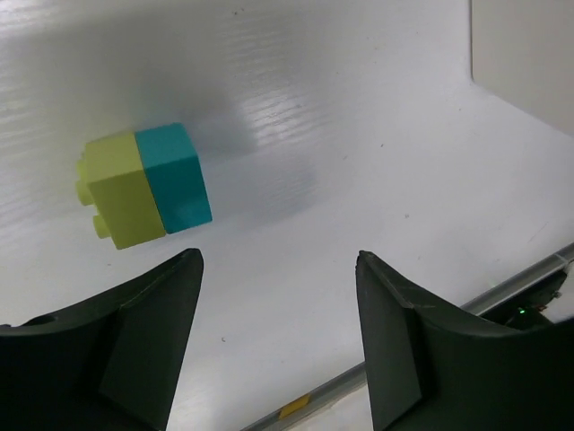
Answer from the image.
The range from the camera to the surface at (117, 94) is 132 millimetres.
As far as I can tell, the surface at (414, 79) is 190 millimetres from the camera.
The scene depth at the surface at (254, 381) is 302 millimetres.
The surface at (167, 101) has a depth from the camera of 141 millimetres.
Between the surface at (500, 249) and the surface at (135, 394), the one closer to the camera is the surface at (135, 394).
The segment joining the surface at (135, 394) and the surface at (414, 79) has a length of 190 millimetres.
From where the picture was taken, the surface at (77, 36) is about 117 millimetres away.
Between the surface at (500, 249) and the surface at (117, 94), the distance is 385 millimetres.
